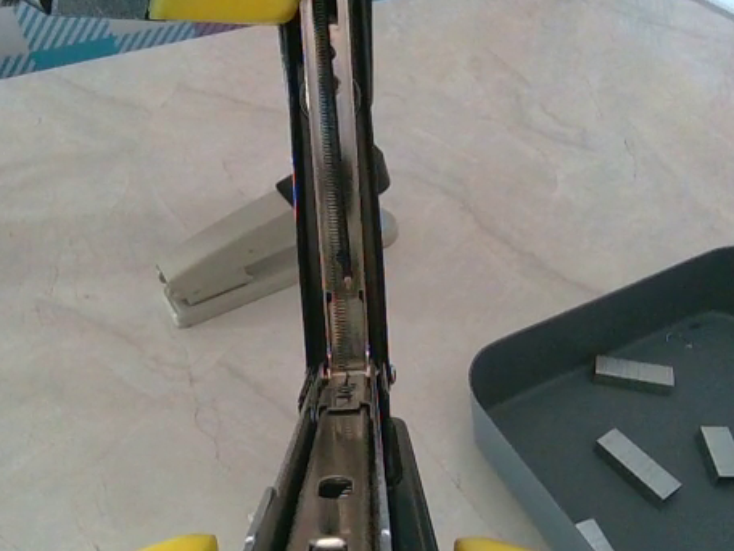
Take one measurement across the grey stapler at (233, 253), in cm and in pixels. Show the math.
True size: about 5.0 cm
Edges: (218, 222), (256, 298)
Size in the image = sqrt((256 - 218)^2 + (298 - 222)^2) = 85 px
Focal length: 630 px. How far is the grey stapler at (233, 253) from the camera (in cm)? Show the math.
Distance from the camera = focal length * true size / size in the image = 630 * 5.0 / 85 = 37.1 cm
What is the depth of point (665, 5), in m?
0.61
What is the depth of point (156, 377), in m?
0.34
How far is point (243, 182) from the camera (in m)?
0.46
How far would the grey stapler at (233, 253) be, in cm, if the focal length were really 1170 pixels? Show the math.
Distance from the camera = focal length * true size / size in the image = 1170 * 5.0 / 85 = 68.8 cm
